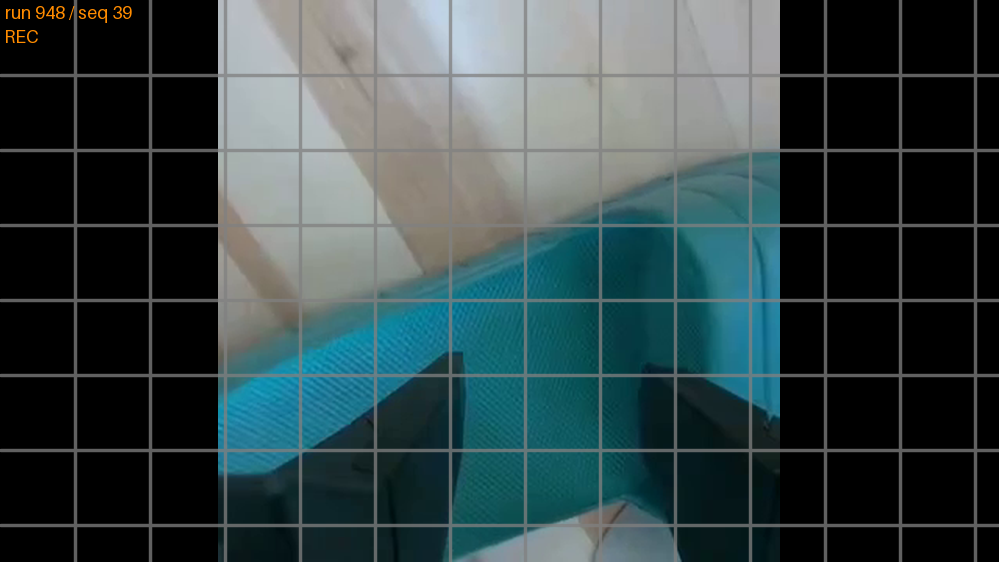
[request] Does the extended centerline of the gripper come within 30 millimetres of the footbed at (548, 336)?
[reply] yes
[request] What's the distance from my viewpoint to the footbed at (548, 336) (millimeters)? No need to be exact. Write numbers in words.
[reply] one hundred fifty-one millimetres
